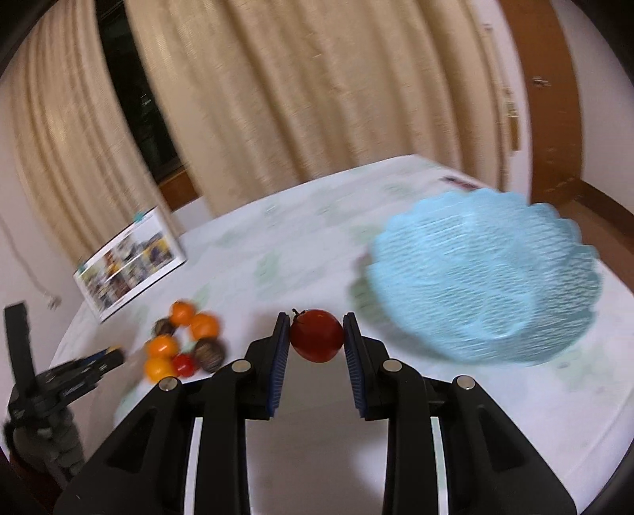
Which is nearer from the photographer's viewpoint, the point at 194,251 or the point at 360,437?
the point at 360,437

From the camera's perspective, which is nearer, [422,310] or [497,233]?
[422,310]

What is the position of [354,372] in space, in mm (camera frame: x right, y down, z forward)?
(15, 43, 84)

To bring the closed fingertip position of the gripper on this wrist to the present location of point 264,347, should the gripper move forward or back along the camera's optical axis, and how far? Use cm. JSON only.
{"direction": "back", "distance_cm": 3.6}

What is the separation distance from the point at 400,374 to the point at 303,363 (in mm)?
154

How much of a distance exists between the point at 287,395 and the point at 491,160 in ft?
3.390

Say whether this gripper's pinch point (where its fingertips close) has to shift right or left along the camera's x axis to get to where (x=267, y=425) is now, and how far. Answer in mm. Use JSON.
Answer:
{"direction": "left", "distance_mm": 40}

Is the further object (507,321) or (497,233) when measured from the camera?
(497,233)

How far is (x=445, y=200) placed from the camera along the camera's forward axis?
0.244 meters

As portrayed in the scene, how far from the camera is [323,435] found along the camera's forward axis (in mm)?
147

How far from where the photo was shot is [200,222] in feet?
2.805

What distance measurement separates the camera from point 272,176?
68.8 centimetres

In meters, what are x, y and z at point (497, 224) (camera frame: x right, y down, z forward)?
(0.207, -0.040, 0.218)

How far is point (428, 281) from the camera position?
0.733ft

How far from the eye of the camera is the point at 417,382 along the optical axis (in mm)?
65

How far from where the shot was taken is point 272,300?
293mm

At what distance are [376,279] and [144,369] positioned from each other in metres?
0.330

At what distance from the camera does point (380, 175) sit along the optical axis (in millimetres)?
500

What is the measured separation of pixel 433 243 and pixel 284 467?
0.257m

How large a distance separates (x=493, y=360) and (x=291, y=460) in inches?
6.79

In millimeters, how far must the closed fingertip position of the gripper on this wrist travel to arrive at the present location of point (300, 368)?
98

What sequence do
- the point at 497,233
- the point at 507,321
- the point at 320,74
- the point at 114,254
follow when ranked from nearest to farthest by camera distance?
1. the point at 507,321
2. the point at 497,233
3. the point at 114,254
4. the point at 320,74

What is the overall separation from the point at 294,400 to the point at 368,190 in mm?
393

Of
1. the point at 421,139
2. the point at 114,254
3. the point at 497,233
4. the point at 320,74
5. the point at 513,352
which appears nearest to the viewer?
the point at 513,352

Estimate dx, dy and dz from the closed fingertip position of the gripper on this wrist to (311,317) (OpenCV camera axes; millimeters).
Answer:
(-3, -8, -11)

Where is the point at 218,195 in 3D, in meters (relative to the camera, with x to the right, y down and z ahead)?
(-0.319, -0.212, 0.742)

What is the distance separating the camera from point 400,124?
2.332 ft
